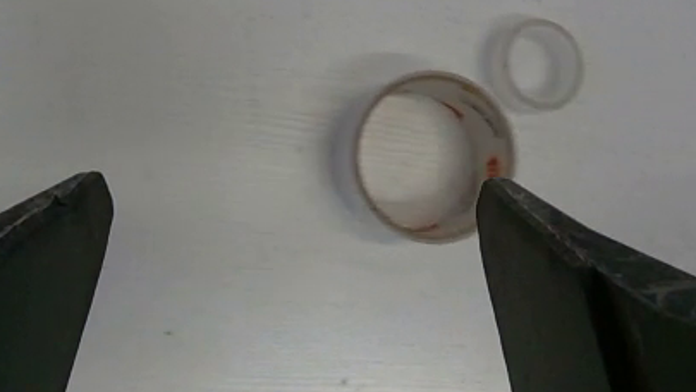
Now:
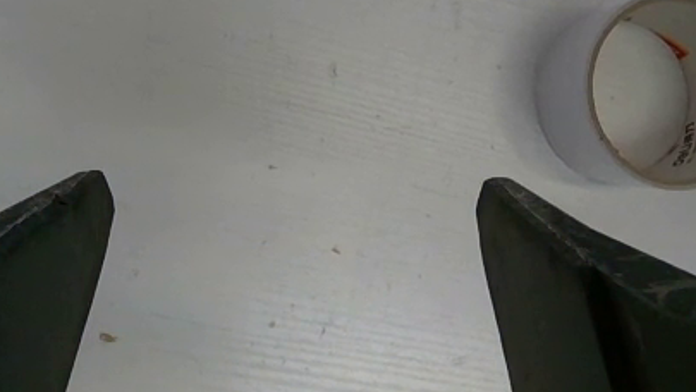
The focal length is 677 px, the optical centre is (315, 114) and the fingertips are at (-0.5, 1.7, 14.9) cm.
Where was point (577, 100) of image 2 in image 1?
[349, 176]
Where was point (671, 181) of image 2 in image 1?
[441, 235]
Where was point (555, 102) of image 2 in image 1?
[343, 177]
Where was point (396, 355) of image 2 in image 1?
out of view
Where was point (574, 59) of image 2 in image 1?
[348, 138]
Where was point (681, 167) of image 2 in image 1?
[460, 217]
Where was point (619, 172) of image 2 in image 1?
[393, 234]
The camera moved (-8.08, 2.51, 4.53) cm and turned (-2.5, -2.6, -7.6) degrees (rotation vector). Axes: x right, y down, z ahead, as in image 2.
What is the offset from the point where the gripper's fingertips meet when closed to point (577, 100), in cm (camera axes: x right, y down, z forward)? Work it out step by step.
Match in image 1: (349, 176)
Lens distortion: small
With the camera's turn undone = (349, 176) rotated by (2.5, 2.6, 7.6) degrees = (373, 153)
Disparity in x = 373 − 577 = -204 px
Pixels from centre = 373 − 315 = 58 px
Depth = (focal length × move right − pixels from centre × move ahead) / disparity = (677 × (-8.08) − 58 × 4.53) / (-204) = (-5470.16 − 262.74) / (-204) = -5732.9 / (-204) = 28.1 cm
Right of the camera = (x − centre x) × depth / focal length = (577 − 315) × 28.1 / 677 = 10.9 cm
Down from the camera = (y − centre y) × depth / focal length = (100 − 114) × 28.1 / 677 = -0.6 cm
Offset = (right, down, depth) − fingertips = (10.9, -0.6, 28.1) − (-0.5, 1.7, 14.9) = (11.4, -2.3, 13.2) cm
Between the fingers? no
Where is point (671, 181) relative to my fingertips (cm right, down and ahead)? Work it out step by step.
Match in image 1: (441, 235)
Lens distortion: small
With the camera's turn undone = (441, 235) rotated by (2.5, 2.6, 7.6) degrees = (457, 223)
Disparity in x = 457 − 671 = -214 px
Pixels from centre = 457 − 315 = 142 px
Depth = (focal length × move right − pixels from centre × move ahead) / disparity = (677 × (-8.08) − 142 × 4.53) / (-214) = (-5470.16 − 643.26) / (-214) = -6113.42 / (-214) = 28.6 cm
Right of the camera ≈ 15.2 cm
Down from the camera ≈ 2.8 cm
Offset = (right, down, depth) − fingertips = (15.2, 2.8, 28.6) − (-0.5, 1.7, 14.9) = (15.7, 1.1, 13.7) cm
Between the fingers? no
